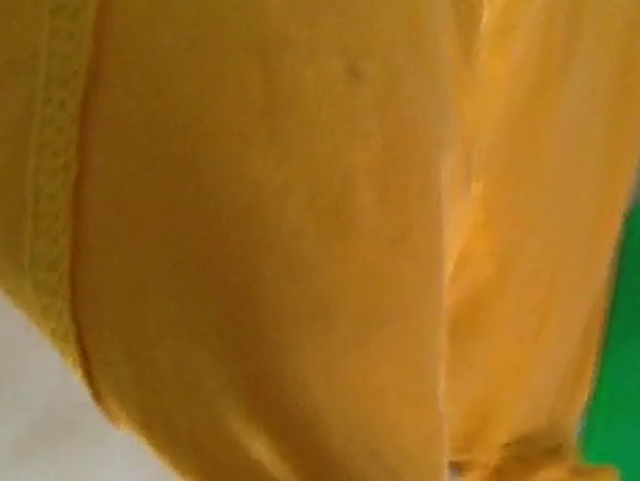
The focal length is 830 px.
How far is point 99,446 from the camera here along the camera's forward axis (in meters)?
0.194

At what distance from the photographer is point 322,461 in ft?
0.307

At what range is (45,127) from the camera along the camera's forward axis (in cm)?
10.3

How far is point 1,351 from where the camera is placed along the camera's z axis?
0.554 feet

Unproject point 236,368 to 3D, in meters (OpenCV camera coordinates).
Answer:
(-0.010, 0.015, 0.097)

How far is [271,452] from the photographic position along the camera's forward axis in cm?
9.5

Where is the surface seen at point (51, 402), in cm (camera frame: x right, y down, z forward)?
(-5.8, 3.5, 18.1)

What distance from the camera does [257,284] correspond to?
3.95 inches

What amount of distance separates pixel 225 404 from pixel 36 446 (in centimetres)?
9.8

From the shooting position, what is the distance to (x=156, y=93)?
0.336 ft

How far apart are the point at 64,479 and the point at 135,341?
0.101 meters

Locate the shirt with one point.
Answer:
[290, 232]

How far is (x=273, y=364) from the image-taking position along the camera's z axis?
0.098 meters
